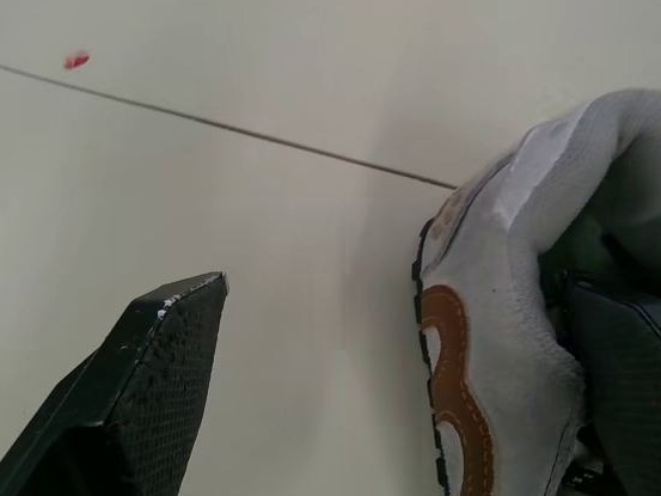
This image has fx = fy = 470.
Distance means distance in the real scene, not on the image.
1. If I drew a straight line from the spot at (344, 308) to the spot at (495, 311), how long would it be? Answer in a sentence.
The distance from the spot at (344, 308) to the spot at (495, 311) is 60 millimetres.
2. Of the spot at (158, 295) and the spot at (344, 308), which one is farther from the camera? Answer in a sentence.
Of the spot at (344, 308) and the spot at (158, 295), the one farther from the camera is the spot at (344, 308).
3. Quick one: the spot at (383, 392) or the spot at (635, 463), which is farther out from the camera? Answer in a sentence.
Of the pair the spot at (635, 463) and the spot at (383, 392), the one farther out is the spot at (383, 392).
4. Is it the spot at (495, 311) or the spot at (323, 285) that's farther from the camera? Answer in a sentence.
From the camera's viewpoint, the farther of the spot at (495, 311) and the spot at (323, 285) is the spot at (323, 285).
